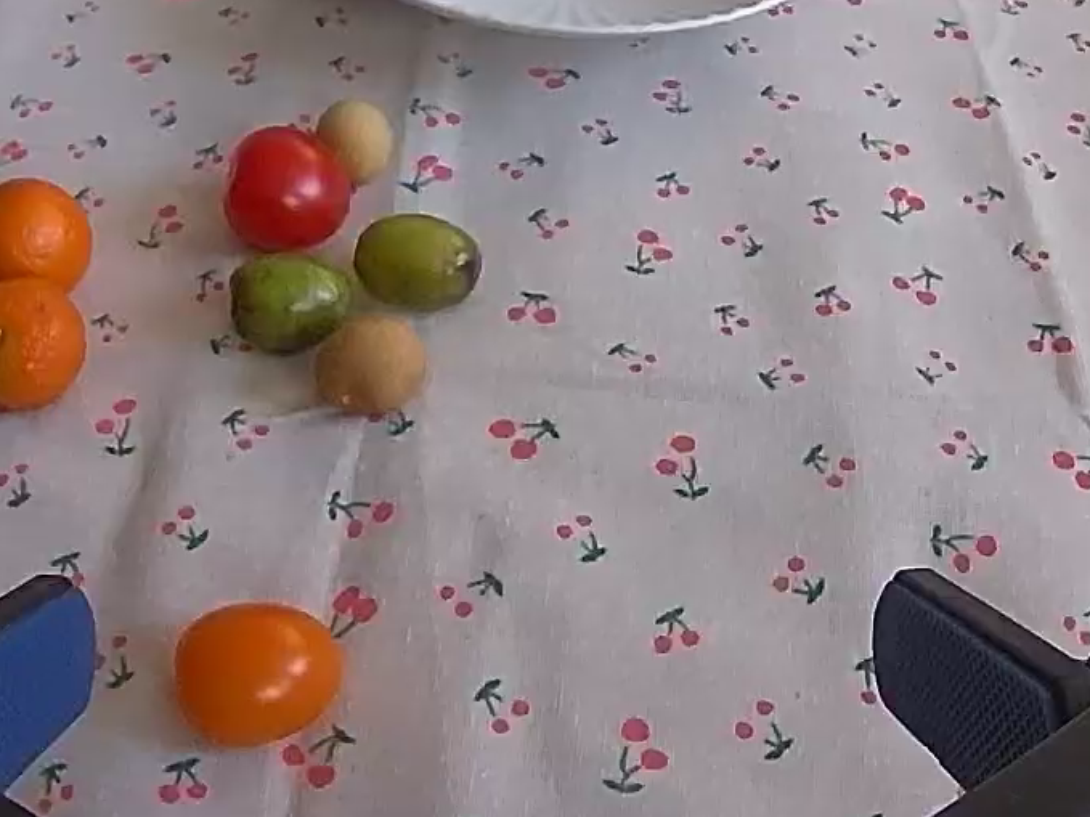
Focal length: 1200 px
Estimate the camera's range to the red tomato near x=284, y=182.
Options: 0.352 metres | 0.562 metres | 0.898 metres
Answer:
0.352 metres
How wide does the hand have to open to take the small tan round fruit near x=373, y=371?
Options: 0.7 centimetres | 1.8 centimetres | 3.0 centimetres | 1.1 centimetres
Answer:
3.0 centimetres
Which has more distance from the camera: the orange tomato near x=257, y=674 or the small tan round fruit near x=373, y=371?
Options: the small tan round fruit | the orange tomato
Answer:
the small tan round fruit
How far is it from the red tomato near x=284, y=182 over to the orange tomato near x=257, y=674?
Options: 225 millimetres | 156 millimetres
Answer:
156 millimetres
